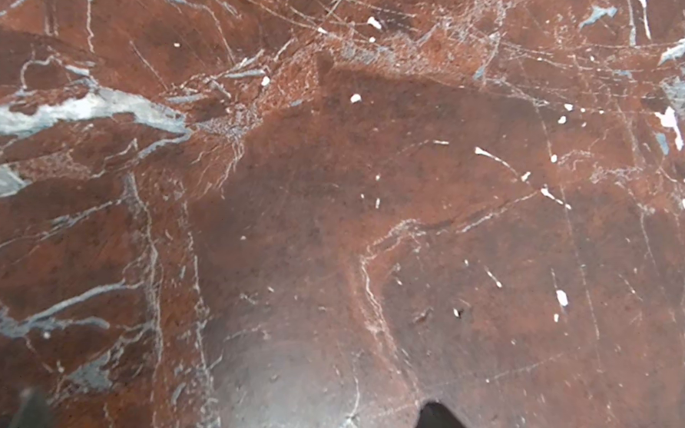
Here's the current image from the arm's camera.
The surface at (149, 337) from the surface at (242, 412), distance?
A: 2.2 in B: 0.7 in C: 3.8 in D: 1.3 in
D
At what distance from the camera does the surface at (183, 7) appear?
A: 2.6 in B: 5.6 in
B
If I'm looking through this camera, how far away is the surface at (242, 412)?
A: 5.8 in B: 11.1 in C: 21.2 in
A
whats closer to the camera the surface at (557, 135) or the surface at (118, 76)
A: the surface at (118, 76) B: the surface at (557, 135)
A
